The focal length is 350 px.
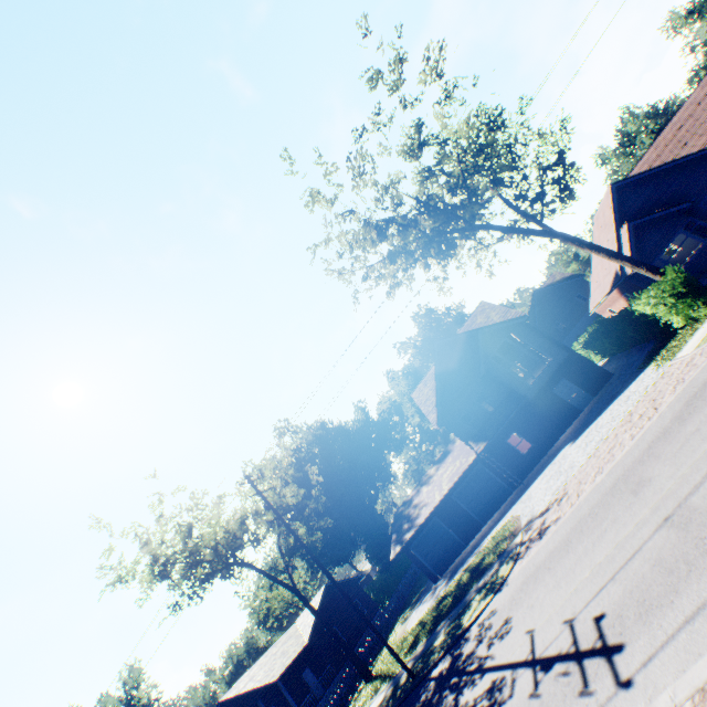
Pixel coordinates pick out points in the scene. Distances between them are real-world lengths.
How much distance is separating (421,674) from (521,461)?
1558cm

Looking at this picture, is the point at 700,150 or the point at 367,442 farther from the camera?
the point at 367,442

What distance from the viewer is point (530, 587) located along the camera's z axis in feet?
37.7

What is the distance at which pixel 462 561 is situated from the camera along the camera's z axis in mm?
24078

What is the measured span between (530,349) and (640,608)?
31660 millimetres

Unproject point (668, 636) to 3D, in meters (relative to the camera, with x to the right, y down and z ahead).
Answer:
(5.02, 4.51, 5.62)

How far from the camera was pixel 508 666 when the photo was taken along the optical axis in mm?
9242

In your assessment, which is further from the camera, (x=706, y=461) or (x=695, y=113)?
(x=695, y=113)

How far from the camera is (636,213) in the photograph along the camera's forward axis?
24562mm

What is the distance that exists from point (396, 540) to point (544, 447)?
13843 millimetres

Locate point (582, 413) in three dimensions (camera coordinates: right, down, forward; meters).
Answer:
(15.47, 4.06, 23.86)

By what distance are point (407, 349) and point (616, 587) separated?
64.9m

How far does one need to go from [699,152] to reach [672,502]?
27189mm

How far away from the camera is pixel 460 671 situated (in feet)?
38.6

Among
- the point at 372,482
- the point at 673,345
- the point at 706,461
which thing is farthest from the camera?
the point at 372,482

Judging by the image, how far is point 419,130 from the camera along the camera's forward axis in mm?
16141

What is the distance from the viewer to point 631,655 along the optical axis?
6008mm

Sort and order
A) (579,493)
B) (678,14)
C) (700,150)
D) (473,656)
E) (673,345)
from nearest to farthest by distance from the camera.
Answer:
(473,656) < (579,493) < (673,345) < (700,150) < (678,14)

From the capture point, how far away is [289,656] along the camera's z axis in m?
28.4

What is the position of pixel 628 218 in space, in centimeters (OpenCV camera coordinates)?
(1922, -947, 2475)

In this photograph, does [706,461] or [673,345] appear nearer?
[706,461]

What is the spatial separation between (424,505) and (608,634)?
22615 mm

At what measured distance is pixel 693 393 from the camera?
1107 cm
